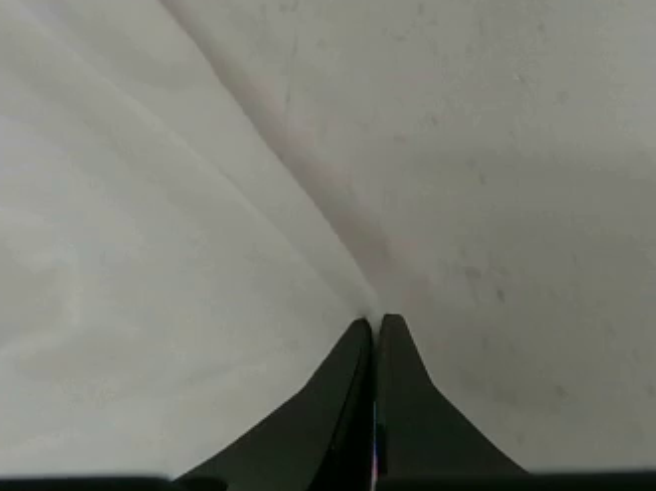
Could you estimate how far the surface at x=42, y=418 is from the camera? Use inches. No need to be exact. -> 9
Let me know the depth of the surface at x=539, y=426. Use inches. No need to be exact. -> 7
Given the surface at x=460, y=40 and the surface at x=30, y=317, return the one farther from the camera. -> surface at x=30, y=317
